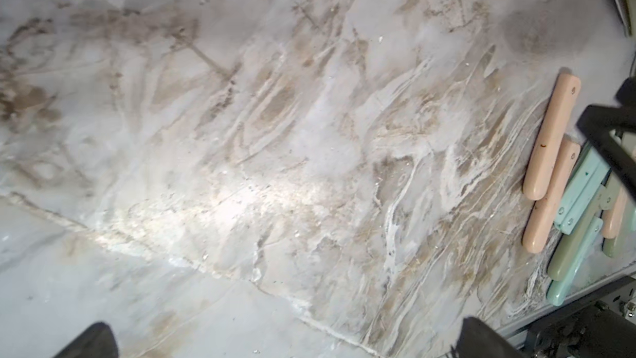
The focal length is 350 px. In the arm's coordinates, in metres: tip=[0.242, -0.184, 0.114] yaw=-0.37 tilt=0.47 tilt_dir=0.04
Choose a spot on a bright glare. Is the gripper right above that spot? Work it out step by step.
Bright glare: pixel (205, 210)
Where the gripper would land: (205, 191)
Error right in the picture ≈ 0.000 m
Error up in the picture ≈ -0.011 m
Picture right, in the arm's axes = (cos(yaw), sin(yaw)) = (cos(-0.37), sin(-0.37)) = (0.932, -0.362)
Picture up, in the arm's axes = (-sin(yaw), cos(yaw)) = (0.362, 0.932)
Move = error right × picture right + error up × picture up = 0.000 × (0.932, -0.362) + (-0.011) × (0.362, 0.932) = (-0.004, -0.010) m
Goal = tip + move = (0.242, -0.184) + (-0.004, -0.010) = (0.238, -0.194) m
Length of the move = √((-0.004)² + (-0.010)²) = 0.011 m
Lined up (within 0.02 m)? 0.011 < 0.02, so yes
